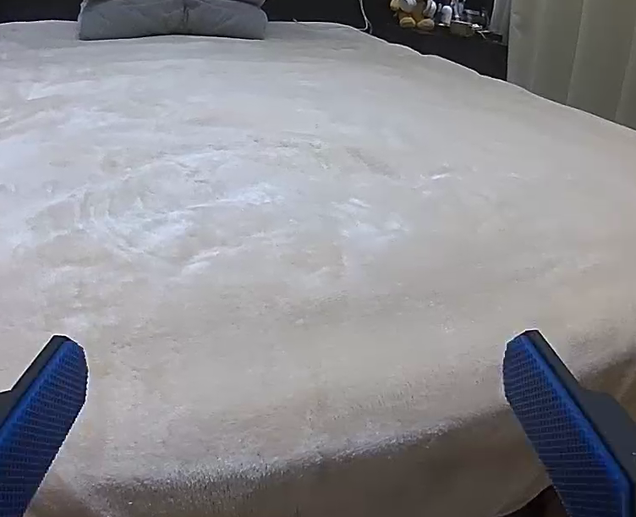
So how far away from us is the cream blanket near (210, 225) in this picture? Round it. around 38 centimetres
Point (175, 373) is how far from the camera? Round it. around 26 centimetres
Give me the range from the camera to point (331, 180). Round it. around 48 centimetres
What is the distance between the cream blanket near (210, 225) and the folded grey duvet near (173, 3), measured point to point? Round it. around 134 centimetres
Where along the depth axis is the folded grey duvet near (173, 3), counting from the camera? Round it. around 143 centimetres
